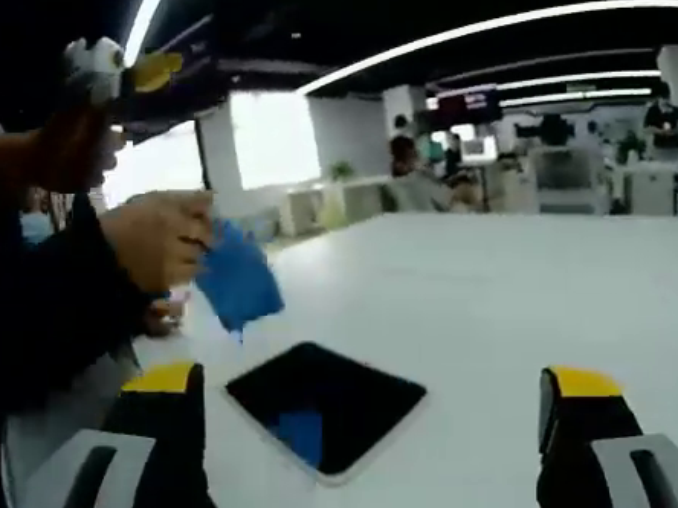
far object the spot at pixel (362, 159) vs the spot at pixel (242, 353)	spot at pixel (362, 159)
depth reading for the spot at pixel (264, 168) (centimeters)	530
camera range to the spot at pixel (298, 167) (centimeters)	568
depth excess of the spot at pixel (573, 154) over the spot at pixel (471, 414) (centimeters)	122
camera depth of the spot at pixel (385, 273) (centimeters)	75
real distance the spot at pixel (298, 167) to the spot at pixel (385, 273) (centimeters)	526
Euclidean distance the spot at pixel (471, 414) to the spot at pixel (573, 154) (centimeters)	192
